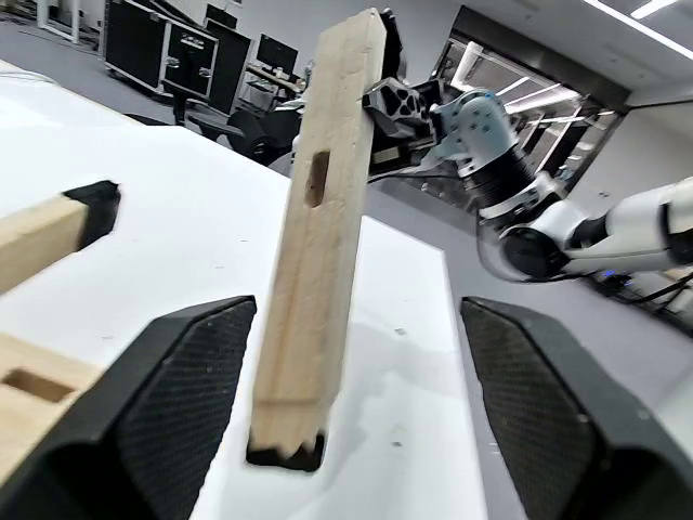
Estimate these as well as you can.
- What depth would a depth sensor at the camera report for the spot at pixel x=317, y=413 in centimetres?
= 12.9
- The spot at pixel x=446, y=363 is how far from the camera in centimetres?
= 39.3
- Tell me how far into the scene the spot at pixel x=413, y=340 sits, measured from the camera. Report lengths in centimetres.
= 40.7
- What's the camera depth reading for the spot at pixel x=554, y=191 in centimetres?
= 35.7
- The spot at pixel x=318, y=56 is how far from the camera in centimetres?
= 21.3
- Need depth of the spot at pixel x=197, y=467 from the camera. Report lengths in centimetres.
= 7.0
